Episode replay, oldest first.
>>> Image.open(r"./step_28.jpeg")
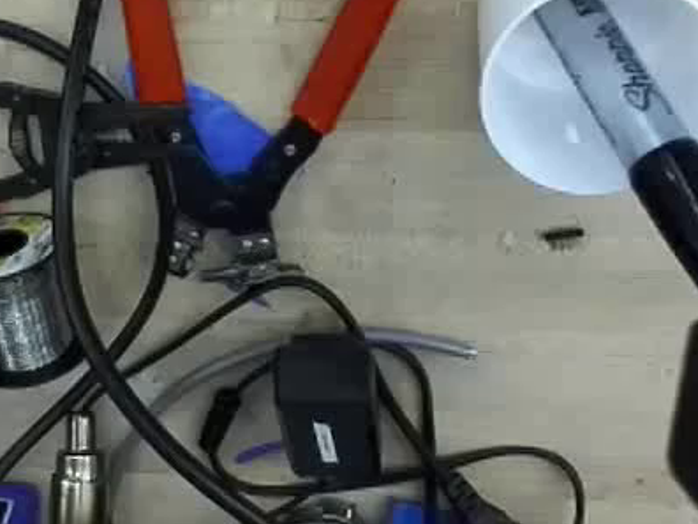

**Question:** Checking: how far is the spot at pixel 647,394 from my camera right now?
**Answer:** About 57.9 centimetres

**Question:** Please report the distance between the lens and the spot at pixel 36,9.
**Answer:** About 48.7 centimetres

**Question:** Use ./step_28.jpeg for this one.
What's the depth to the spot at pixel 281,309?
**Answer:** About 56.0 centimetres

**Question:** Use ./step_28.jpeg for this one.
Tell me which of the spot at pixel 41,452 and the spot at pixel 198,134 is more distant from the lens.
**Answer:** The spot at pixel 41,452

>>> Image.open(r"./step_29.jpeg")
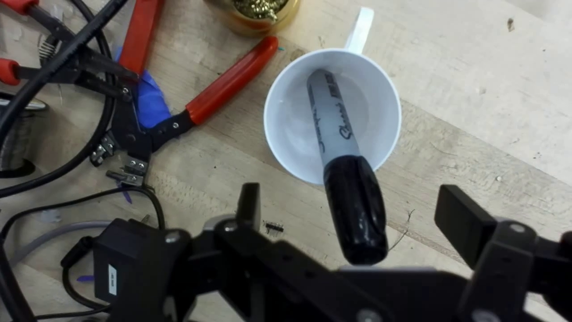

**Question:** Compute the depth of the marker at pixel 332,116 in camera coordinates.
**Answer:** About 18.6 centimetres

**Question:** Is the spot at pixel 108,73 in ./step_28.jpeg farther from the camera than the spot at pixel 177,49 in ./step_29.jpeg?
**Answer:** Yes

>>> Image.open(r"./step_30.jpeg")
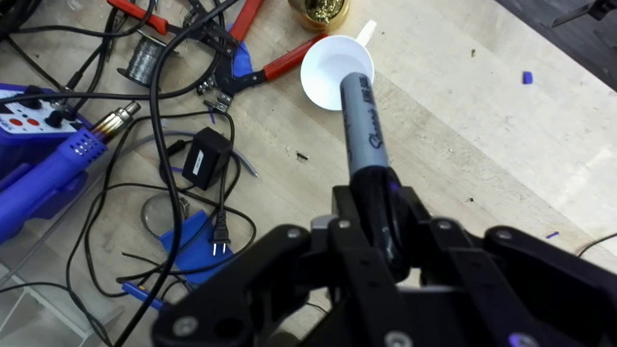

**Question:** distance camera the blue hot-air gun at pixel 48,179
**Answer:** About 37.7 centimetres

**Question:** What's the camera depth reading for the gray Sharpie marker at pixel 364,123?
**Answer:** About 18.5 centimetres

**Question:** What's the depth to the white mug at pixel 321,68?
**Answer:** About 35.9 centimetres

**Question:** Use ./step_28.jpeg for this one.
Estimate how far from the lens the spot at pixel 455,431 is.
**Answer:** About 59.3 centimetres

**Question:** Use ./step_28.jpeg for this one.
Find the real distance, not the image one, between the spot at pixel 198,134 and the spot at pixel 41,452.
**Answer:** About 19.2 centimetres

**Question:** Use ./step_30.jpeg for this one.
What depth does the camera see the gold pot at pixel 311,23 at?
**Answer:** About 39.0 centimetres

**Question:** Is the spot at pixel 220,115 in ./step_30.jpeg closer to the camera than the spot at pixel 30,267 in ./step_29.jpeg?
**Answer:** No

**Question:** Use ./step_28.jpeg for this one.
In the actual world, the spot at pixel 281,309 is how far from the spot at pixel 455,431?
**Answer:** About 9.8 centimetres

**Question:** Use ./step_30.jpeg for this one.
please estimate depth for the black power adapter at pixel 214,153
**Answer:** About 41.0 centimetres

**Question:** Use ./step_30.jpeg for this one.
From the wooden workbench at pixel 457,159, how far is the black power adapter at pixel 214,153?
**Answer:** About 28.6 centimetres

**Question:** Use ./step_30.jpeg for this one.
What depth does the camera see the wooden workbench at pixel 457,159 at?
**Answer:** About 41.9 centimetres

